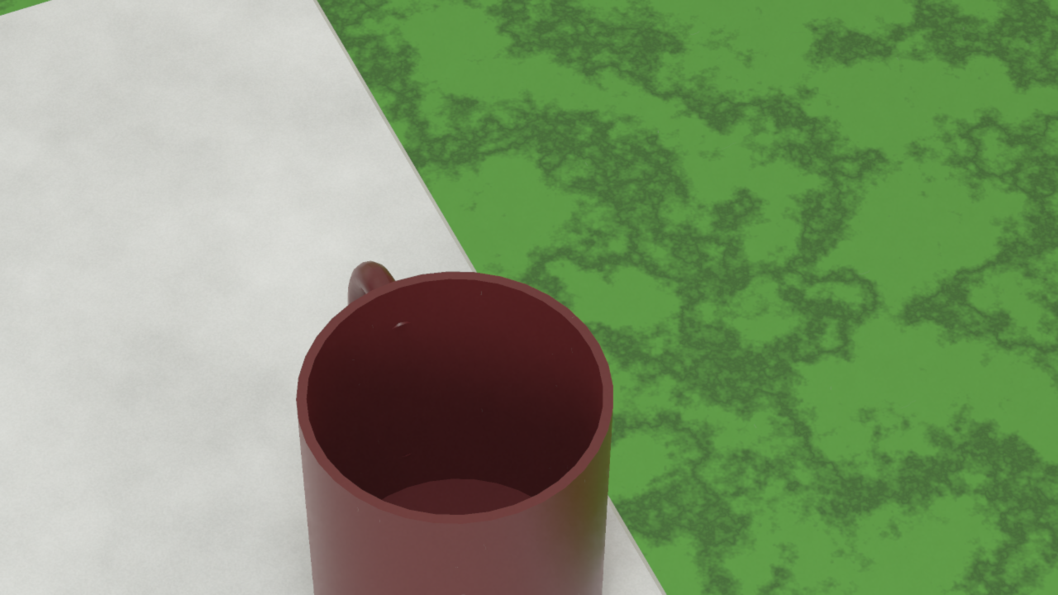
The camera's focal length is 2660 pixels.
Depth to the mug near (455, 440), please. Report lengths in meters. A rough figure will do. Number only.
0.9

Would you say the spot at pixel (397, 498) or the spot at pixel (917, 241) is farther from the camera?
spot at pixel (917, 241)

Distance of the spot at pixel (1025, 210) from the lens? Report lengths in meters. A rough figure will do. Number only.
1.9

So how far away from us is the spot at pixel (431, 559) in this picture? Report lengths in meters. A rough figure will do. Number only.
0.8

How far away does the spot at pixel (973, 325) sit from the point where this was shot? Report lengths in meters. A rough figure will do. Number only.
1.8

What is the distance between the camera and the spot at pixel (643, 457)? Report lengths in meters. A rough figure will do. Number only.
1.8

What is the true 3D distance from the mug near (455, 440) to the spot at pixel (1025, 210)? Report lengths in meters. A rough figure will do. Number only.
1.1

